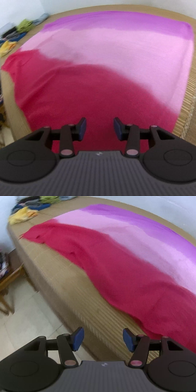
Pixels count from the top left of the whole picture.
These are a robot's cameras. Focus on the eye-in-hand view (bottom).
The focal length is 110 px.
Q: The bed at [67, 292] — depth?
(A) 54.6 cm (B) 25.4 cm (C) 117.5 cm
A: B
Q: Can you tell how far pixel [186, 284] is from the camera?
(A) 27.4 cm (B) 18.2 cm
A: A
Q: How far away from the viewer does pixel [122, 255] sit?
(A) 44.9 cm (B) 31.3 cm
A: B
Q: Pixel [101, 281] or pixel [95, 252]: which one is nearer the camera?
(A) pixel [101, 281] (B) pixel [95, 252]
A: A
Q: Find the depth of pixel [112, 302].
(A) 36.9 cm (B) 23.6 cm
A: B
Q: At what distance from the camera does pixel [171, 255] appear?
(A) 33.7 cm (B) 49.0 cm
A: A
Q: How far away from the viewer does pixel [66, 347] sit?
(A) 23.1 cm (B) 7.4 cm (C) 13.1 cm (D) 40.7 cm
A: B
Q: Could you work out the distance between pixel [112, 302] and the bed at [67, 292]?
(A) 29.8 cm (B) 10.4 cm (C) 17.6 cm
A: B
